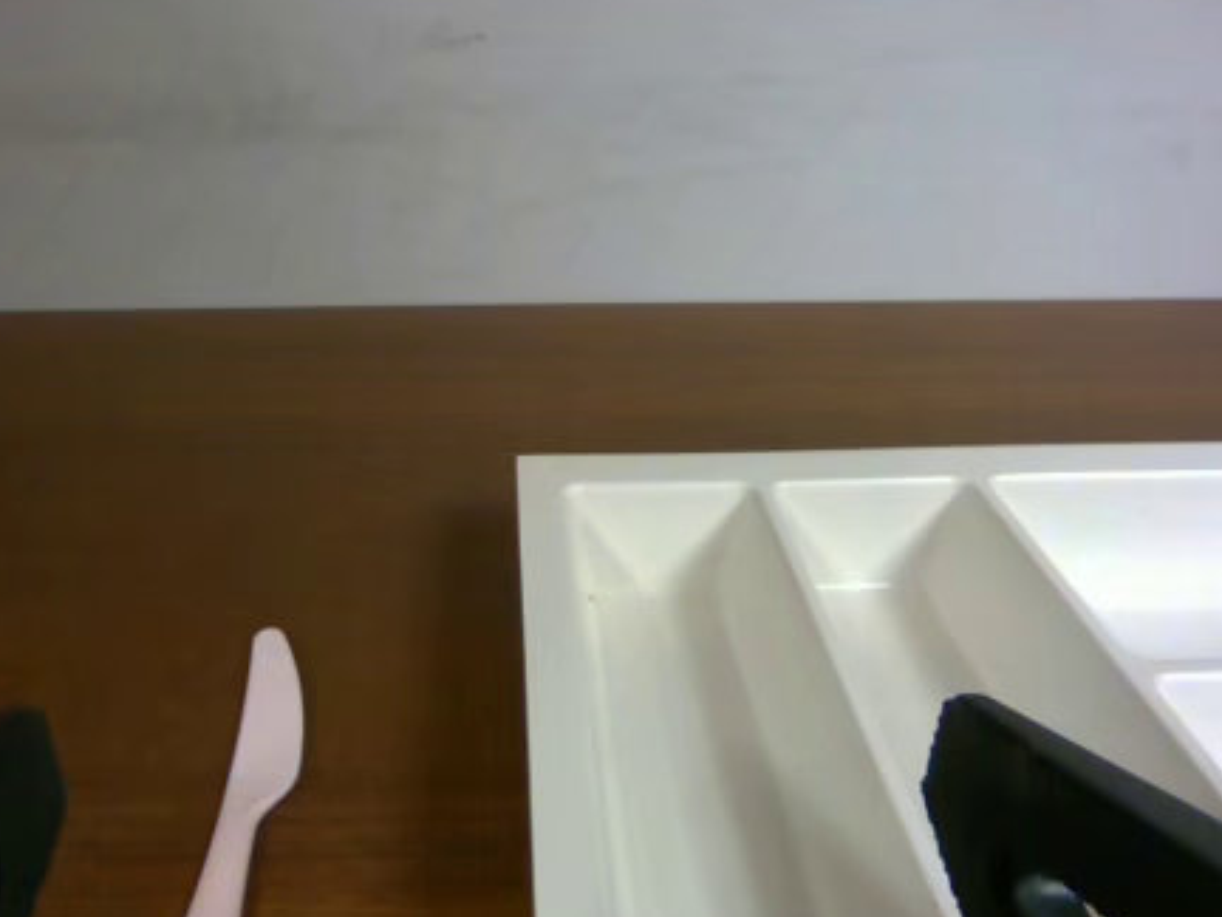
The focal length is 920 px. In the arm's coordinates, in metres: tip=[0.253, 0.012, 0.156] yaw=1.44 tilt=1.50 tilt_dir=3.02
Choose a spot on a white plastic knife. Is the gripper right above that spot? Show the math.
White plastic knife: at (250, 805)
Where the gripper would land: below the image
Error right in the image ~ -0.079 m
Error up in the image ~ 0.118 m
Image right, in the arm's axes = (cos(yaw), sin(yaw)) = (cos(1.44), sin(1.44)) = (0.130, 0.991)
Image up, in the arm's axes = (-sin(yaw), cos(yaw)) = (-0.991, 0.130)
Move = error right * image right + error up * image up = -0.079 * (0.130, 0.991) + 0.118 * (-0.991, 0.130) = (-0.127, -0.063) m
Target = tip + move = (0.253, 0.012) + (-0.127, -0.063) = (0.126, -0.051) m
Distance to move = sqrt((-0.127)**2 + (-0.063)**2) = 0.142 m
Lined up (within 0.02 m)? 0.142 >= 0.02, so no
